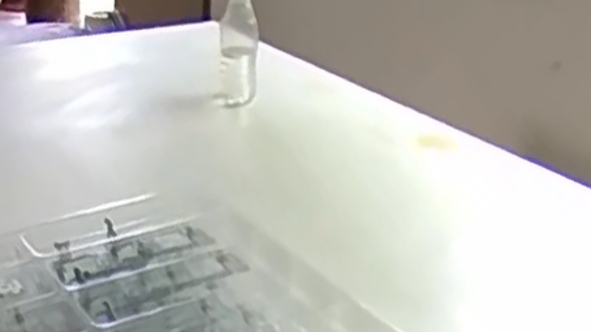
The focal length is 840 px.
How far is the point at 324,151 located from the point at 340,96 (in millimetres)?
88

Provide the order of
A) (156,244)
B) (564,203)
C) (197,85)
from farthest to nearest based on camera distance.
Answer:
(197,85)
(564,203)
(156,244)

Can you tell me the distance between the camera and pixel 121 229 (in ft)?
2.193

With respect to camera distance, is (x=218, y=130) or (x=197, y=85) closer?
(x=218, y=130)

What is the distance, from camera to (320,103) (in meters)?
1.128

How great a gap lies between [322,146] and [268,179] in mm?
81

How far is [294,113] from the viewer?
1.134 m

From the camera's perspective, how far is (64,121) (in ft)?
3.813

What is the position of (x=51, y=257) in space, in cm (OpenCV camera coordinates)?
(-18.0, 6.7, 61.4)

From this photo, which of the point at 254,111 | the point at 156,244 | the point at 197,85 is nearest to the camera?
the point at 156,244

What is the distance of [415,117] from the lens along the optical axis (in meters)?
1.122

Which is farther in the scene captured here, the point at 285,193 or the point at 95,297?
the point at 285,193

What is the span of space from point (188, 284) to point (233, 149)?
474 mm

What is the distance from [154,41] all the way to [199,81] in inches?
4.03

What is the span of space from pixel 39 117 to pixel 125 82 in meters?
0.233

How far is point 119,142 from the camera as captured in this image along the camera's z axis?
106.7 centimetres

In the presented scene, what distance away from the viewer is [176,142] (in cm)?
108.5

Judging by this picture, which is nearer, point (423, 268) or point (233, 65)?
point (423, 268)

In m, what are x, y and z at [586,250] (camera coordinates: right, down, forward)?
(0.340, 0.099, 0.994)

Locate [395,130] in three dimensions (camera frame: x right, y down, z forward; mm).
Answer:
(130, -46, 1100)

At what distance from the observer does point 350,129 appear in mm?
1096

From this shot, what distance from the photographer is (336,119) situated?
1092 millimetres

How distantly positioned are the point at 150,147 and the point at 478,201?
16.48 inches
